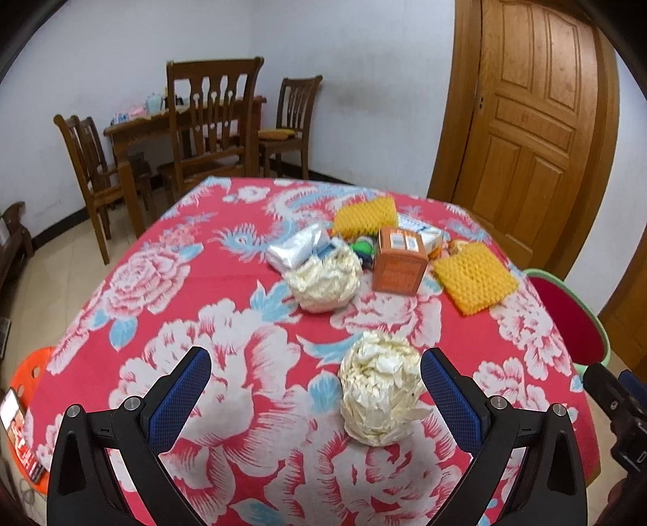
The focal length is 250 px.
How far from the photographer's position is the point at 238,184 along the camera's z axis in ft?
1.470

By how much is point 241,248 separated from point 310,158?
1.832 metres

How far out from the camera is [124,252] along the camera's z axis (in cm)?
118.3

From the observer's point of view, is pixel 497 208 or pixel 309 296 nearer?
pixel 309 296

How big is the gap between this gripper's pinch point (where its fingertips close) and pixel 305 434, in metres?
0.064

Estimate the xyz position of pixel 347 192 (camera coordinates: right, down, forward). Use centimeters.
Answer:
(5.5, -15.7, 44.4)

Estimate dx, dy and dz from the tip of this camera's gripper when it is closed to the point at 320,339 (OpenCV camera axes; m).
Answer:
(0.002, 0.014, 0.063)

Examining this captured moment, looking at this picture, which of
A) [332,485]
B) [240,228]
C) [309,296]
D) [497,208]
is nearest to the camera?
[332,485]

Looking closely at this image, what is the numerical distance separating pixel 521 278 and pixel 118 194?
149.7 centimetres

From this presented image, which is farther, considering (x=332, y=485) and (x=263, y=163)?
(x=263, y=163)

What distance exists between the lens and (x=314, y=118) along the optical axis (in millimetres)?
1640

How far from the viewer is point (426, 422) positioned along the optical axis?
0.140 m

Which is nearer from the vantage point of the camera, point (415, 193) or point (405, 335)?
point (405, 335)

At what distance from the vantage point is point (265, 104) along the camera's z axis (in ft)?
6.066

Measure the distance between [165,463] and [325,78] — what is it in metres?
2.033

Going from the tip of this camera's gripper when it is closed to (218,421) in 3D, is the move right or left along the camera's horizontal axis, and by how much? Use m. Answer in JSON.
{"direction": "left", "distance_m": 0.064}

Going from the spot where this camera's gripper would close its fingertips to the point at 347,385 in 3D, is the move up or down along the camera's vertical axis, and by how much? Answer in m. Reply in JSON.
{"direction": "down", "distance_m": 0.026}

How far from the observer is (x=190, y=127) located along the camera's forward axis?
2.594 feet

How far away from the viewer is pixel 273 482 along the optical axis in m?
0.108

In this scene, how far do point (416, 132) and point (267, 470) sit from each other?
5.167ft

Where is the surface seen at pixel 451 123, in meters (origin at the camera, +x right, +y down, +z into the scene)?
(0.717, -0.829, 1.017)

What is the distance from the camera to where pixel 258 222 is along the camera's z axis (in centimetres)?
33.0

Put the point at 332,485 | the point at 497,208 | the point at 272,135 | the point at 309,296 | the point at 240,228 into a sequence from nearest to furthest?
the point at 332,485
the point at 309,296
the point at 240,228
the point at 497,208
the point at 272,135

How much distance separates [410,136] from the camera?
1243mm

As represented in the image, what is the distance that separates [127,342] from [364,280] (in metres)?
0.237

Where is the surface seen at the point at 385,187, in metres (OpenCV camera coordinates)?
(0.451, -0.592, 1.544)

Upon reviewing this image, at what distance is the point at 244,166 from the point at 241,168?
0.020 metres
